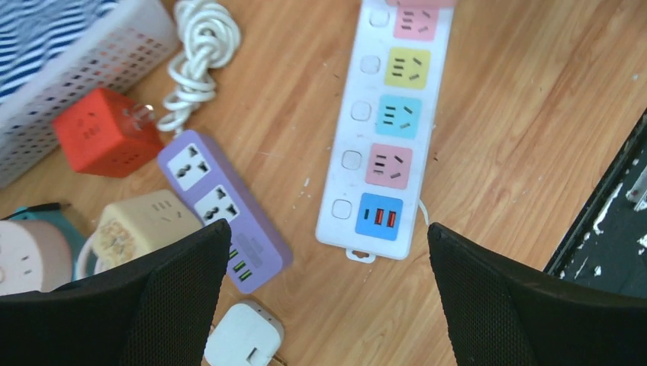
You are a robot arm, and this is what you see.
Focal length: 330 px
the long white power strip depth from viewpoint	27 centimetres.
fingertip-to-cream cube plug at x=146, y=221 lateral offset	14 centimetres to the left.
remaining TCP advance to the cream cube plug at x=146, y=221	6 centimetres.
